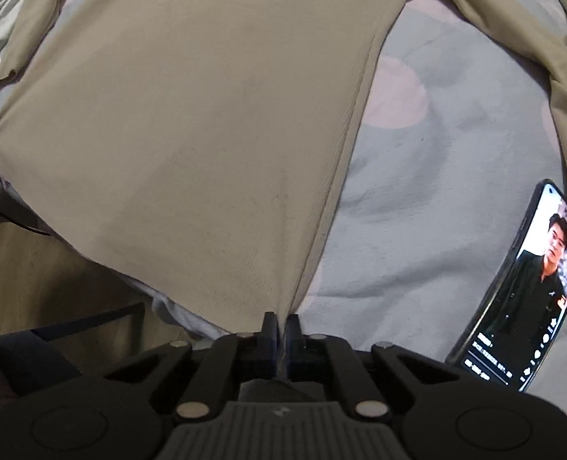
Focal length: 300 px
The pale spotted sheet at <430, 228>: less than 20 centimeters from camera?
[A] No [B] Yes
B
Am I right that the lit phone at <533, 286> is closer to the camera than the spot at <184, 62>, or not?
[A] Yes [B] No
A
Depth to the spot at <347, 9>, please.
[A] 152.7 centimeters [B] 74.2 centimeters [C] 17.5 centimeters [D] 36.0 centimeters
C
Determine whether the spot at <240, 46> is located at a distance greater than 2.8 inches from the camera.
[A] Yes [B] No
A
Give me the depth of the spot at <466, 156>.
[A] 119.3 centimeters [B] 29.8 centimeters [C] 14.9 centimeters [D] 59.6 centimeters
C
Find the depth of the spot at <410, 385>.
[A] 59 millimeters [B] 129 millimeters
A
